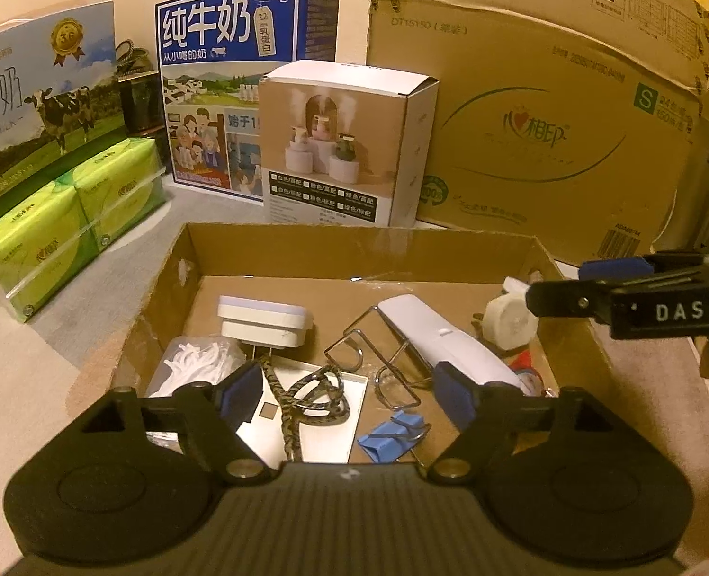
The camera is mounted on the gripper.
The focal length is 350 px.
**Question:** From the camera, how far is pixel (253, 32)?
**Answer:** around 296 millimeters

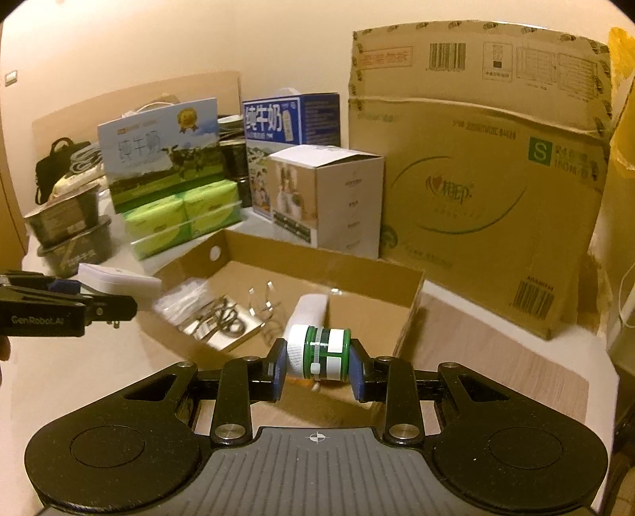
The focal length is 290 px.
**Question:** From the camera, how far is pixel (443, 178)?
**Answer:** around 365 millimeters

